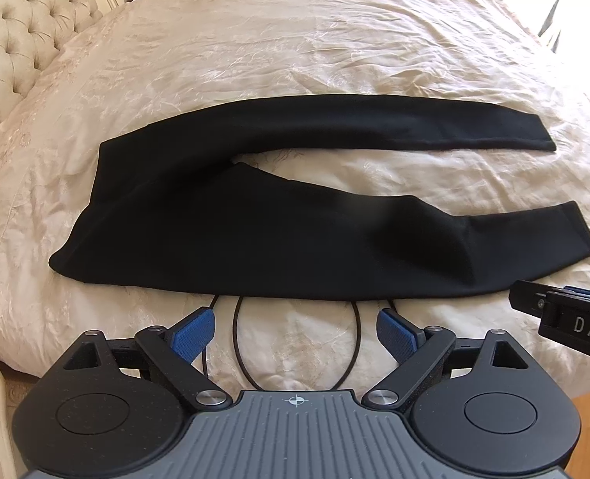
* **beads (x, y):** not found
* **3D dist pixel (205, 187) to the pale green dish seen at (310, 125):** no pale green dish visible
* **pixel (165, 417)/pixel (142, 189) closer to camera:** pixel (165, 417)
